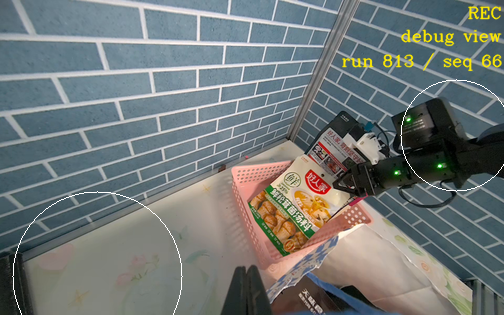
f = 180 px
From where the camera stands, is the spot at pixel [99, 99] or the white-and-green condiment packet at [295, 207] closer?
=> the spot at pixel [99, 99]
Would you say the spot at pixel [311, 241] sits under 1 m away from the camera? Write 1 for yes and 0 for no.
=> 1
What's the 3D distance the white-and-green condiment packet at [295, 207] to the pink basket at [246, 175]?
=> 0.161 m
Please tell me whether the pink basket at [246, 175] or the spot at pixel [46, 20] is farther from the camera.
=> the pink basket at [246, 175]
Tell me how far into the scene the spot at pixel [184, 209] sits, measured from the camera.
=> 0.471 m
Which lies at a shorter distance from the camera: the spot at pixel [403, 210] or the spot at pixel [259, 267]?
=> the spot at pixel [259, 267]
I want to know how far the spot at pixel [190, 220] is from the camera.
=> 0.455 m
